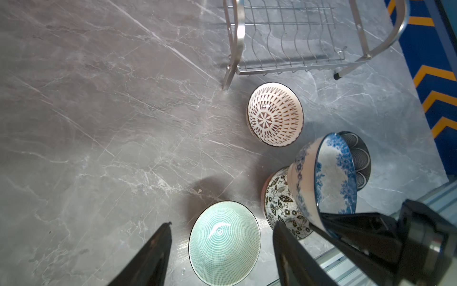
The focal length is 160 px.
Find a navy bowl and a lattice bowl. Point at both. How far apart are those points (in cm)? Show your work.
Navy bowl: pixel (359, 158), depth ≈ 33.8 cm
Lattice bowl: pixel (275, 113), depth ≈ 34.0 cm
Gap across the image ≈ 20.0 cm
Depth gap = 34.0 - 33.8 = 0.2 cm
Straight-line distance = √(gap across the image² + depth gap²) = √(20.0² + 0.2²) = 20.0 cm
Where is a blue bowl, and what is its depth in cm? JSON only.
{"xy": [331, 173], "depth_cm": 23.9}
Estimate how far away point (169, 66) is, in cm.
31.6
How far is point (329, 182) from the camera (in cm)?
23.8
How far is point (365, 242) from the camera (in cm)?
16.6
